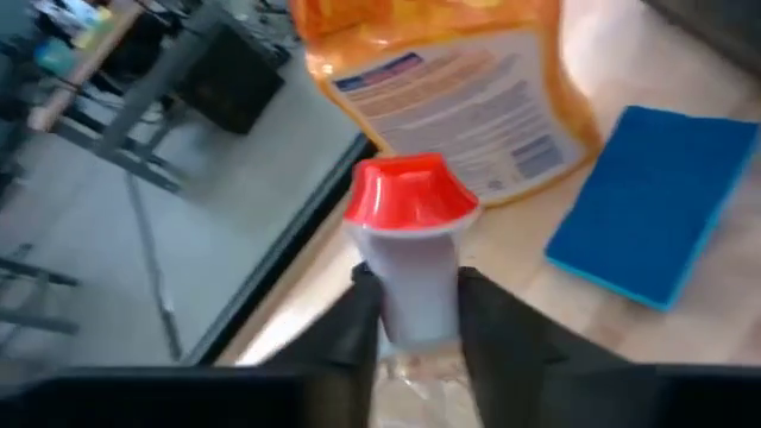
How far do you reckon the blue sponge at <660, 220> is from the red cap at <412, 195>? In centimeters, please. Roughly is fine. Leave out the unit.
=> 17
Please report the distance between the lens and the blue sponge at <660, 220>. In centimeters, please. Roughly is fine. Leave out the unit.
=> 19
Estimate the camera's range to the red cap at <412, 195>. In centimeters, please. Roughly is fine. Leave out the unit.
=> 9
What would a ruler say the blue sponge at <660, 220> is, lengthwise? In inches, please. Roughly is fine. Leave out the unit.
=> 4
